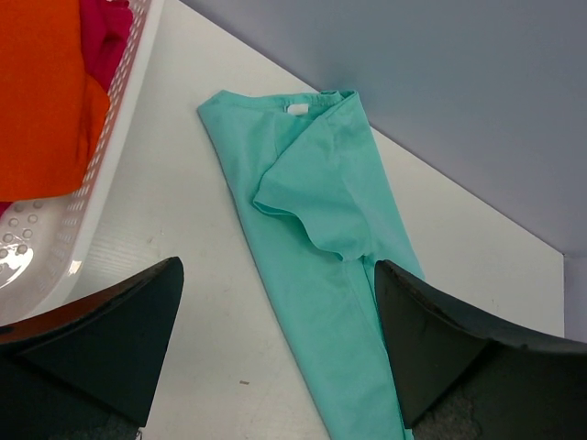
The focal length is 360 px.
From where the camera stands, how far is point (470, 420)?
0.232 feet

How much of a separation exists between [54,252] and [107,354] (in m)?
0.21

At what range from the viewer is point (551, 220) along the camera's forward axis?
649 millimetres

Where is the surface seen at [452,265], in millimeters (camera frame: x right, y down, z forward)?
(252, 65, 563)

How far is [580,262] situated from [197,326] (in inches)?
34.47

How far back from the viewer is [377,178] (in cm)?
49.2

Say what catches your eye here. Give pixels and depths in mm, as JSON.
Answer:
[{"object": "orange t-shirt", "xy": [37, 92], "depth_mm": 241}, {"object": "teal t-shirt", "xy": [330, 229], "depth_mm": 424}]

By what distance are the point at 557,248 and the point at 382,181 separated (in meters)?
0.54

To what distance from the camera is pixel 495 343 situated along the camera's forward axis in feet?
0.21

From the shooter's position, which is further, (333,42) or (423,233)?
(423,233)

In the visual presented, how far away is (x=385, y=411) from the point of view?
0.45m

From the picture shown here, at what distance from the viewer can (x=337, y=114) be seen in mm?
433

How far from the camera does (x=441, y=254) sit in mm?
552

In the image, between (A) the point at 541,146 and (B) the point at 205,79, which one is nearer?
(B) the point at 205,79

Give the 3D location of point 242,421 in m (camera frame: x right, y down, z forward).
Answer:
(-0.047, 0.191, 0.347)

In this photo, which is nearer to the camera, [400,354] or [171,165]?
[400,354]

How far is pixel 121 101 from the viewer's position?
9.63 inches

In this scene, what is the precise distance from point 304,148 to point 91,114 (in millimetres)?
224
